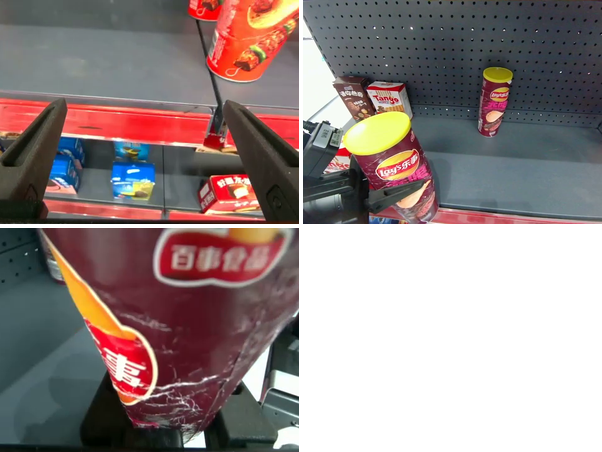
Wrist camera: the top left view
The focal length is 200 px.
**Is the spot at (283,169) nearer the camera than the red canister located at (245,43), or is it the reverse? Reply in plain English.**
Measured from the camera, the closer of the spot at (283,169) and the red canister located at (245,43) is the spot at (283,169).

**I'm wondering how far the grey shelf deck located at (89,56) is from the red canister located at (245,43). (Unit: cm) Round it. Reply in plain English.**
Measured point to point, the red canister located at (245,43) and the grey shelf deck located at (89,56) are 17 centimetres apart.

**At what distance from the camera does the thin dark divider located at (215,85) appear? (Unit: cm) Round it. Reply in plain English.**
Measured from the camera, the thin dark divider located at (215,85) is 23 centimetres away.

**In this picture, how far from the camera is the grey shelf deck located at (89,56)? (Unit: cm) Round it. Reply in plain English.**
In camera coordinates, the grey shelf deck located at (89,56) has a depth of 24 centimetres.

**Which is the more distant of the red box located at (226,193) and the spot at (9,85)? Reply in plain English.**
Of the two, the red box located at (226,193) and the spot at (9,85), the farther is the red box located at (226,193).

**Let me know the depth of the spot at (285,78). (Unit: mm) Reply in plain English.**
The camera is separated from the spot at (285,78) by 242 millimetres.

